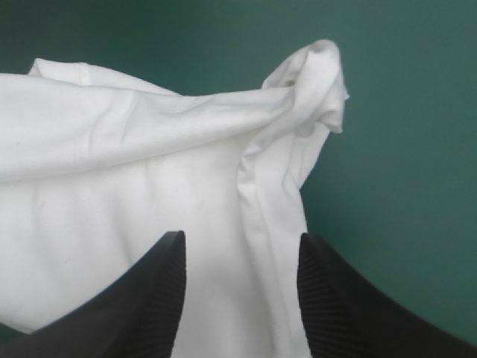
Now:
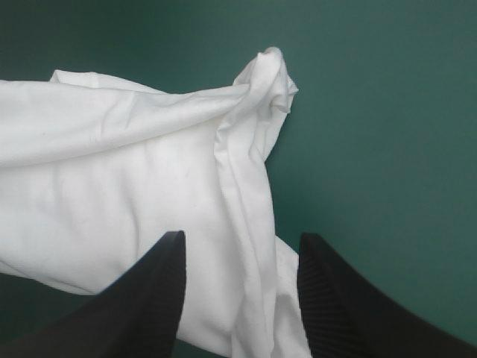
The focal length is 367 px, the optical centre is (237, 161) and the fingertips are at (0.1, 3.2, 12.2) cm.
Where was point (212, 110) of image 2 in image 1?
[237, 125]
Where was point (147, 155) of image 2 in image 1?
[148, 178]
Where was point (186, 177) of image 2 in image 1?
[199, 211]
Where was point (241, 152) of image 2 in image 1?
[272, 183]
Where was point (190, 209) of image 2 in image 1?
[201, 252]
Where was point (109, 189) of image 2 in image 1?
[99, 220]
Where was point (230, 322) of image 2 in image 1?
out of view
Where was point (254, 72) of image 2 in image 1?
[301, 79]
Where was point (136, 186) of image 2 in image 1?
[132, 218]
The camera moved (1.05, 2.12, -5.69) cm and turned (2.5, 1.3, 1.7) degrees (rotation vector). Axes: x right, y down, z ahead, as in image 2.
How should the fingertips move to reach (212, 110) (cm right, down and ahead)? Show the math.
In image 1: (237, 125)
Lens distortion: small
With the camera's turn undone = (237, 125) rotated by (-2.5, -1.3, -1.7) degrees = (228, 141)
Disparity in y = 141 - 110 = 31 px
Pixels from centre = 141 - 161 = -20 px
Depth = (focal length * move down - pixels from centre * move ahead) / disparity = (367 * 2.12 - (-20) * (-5.69)) / 31 = (778.04 - 113.8) / 31 = 664.24 / 31 = 21.4 cm
Right of the camera = (x - centre x) * depth / focal length = (212 - 237) * 21.4 / 367 = -1.5 cm
Down from the camera = (y - centre y) * depth / focal length = (110 - 161) * 21.4 / 367 = -3.0 cm
Offset = (right, down, depth) - fingertips = (-1.5, -3.0, 21.4) - (0.1, 3.2, 12.2) = (-1.6, -6.2, 9.2) cm
Between the fingers? no
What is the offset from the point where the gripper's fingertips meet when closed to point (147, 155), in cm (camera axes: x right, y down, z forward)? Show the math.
In image 1: (148, 178)
Lens distortion: small
With the camera's turn undone = (148, 178) rotated by (-2.5, -1.3, -1.7) degrees = (140, 197)
Disparity in y = 197 - 155 = 42 px
Pixels from centre = 197 - 161 = 36 px
Depth = (focal length * move down - pixels from centre * move ahead) / disparity = (367 * 2.12 - 36 * (-5.69)) / 42 = (778.04 - (-204.84)) / 42 = 982.88 / 42 = 23.4 cm
Right of the camera = (x - centre x) * depth / focal length = (147 - 237) * 23.4 / 367 = -5.7 cm
Down from the camera = (y - centre y) * depth / focal length = (155 - 161) * 23.4 / 367 = -0.4 cm
Offset = (right, down, depth) - fingertips = (-5.7, -0.4, 23.4) - (0.1, 3.2, 12.2) = (-5.8, -3.6, 11.2) cm
Between the fingers? no
